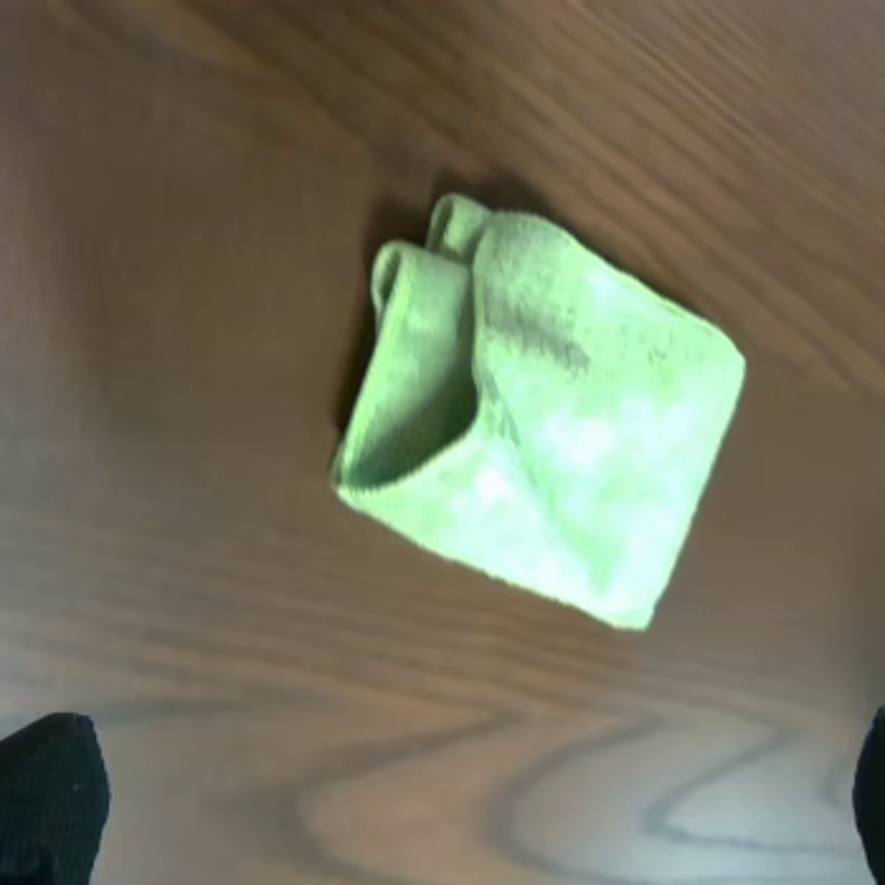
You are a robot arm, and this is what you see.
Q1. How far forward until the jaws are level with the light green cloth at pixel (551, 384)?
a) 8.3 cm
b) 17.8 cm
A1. b)

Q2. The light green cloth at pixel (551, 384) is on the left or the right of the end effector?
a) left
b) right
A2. b)

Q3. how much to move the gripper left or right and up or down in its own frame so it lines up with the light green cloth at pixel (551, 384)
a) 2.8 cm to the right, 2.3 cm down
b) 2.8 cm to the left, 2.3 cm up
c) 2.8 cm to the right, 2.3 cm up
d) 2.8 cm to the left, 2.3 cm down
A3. a)

